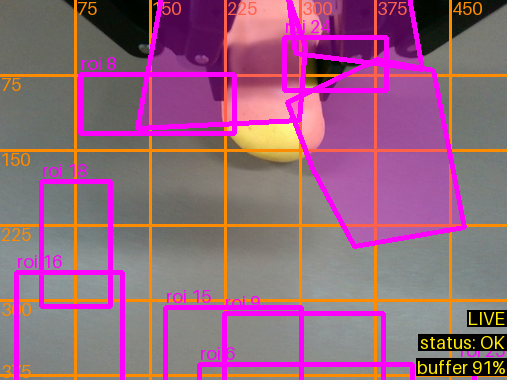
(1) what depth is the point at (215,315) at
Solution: Approximately 161 mm.
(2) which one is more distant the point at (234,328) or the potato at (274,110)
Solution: The point at (234,328).
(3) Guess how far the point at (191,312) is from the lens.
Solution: Approximately 161 mm.
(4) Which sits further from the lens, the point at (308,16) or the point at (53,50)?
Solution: The point at (53,50).
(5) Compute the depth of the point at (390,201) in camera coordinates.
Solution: Approximately 173 mm.
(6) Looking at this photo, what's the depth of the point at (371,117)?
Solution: Approximately 186 mm.
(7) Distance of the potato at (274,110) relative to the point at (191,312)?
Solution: Approximately 112 mm.
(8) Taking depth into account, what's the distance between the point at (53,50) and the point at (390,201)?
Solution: Approximately 234 mm.
